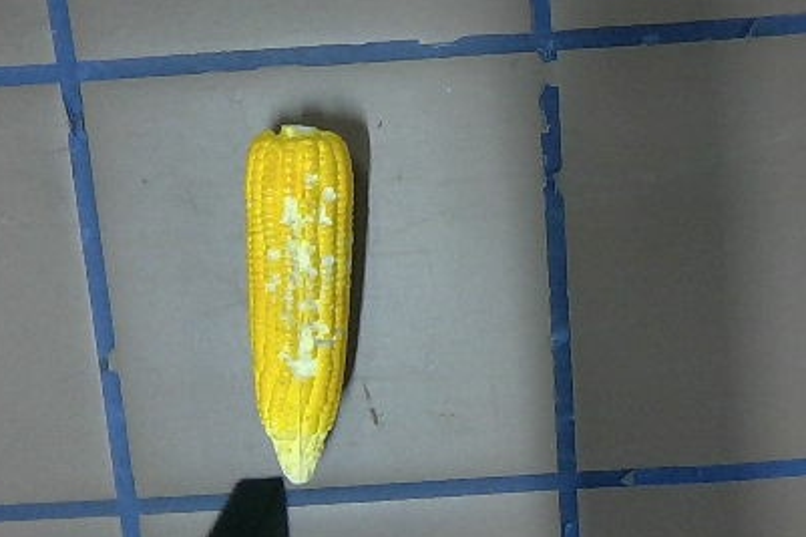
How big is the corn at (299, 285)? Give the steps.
Actual size ≈ 18.3 cm
Endpoints: (299, 127), (299, 481)
Size in pixels = 481 − 127 = 354 px
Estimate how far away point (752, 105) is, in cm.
47.4
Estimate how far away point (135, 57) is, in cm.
46.8
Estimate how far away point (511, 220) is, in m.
0.485
